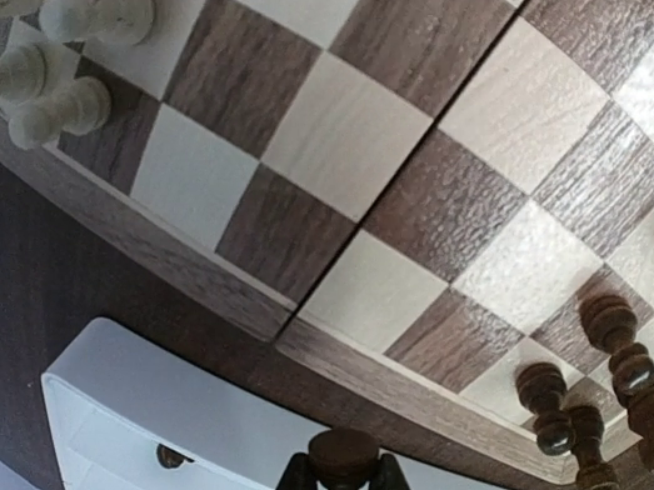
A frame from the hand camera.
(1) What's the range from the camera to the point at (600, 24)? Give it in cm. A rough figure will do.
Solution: Roughly 7cm
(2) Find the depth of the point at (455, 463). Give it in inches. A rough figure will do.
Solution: Roughly 7in
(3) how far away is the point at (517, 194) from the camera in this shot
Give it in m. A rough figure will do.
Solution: Roughly 0.09m
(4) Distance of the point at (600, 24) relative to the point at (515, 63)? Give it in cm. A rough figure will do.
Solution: Roughly 2cm
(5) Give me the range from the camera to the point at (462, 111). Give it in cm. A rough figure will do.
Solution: Roughly 8cm
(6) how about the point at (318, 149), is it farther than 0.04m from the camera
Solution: Yep
